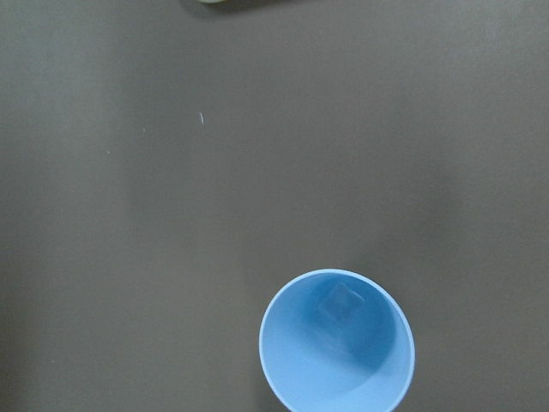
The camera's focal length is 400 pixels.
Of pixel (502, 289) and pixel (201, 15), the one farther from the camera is pixel (201, 15).
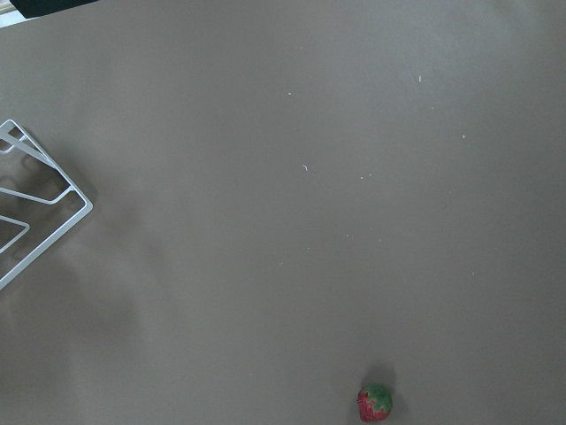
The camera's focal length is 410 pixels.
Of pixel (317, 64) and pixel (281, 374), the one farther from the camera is pixel (317, 64).
